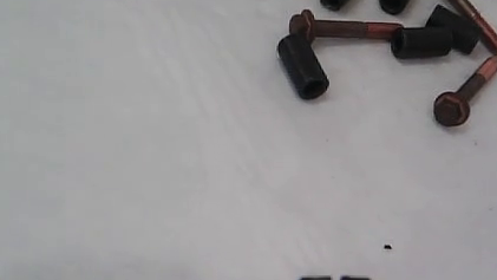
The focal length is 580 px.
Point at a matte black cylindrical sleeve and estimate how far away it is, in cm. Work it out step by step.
Location: (298, 57)
Edge pixels: (287, 37), (317, 96)
Apparent size = sqrt((317 - 287)^2 + (96 - 37)^2) = 66 px
Actual size ≈ 3.6 cm
Distance from the camera = focal length * actual size / apparent size = 580 * 3.6 / 66 = 31.6 cm
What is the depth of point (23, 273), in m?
0.232
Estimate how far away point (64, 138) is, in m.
0.273
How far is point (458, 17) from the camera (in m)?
0.372
